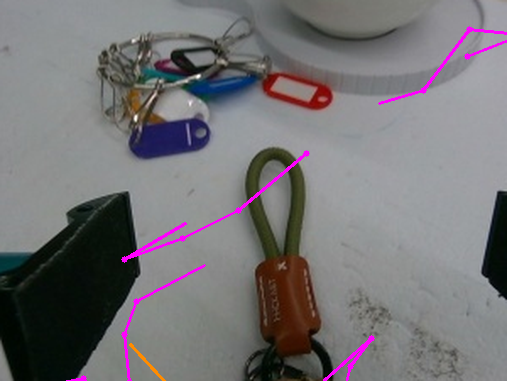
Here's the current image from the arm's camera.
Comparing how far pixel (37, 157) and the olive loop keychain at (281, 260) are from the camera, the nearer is the olive loop keychain at (281, 260).
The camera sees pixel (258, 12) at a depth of 28.0 cm.
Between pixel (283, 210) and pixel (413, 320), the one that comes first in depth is pixel (413, 320).
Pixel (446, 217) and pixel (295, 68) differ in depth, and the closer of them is pixel (446, 217).
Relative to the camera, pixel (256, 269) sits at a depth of 16.1 cm.
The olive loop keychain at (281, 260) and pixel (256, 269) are 1.2 cm apart.
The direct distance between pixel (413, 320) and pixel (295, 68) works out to 17.2 cm.
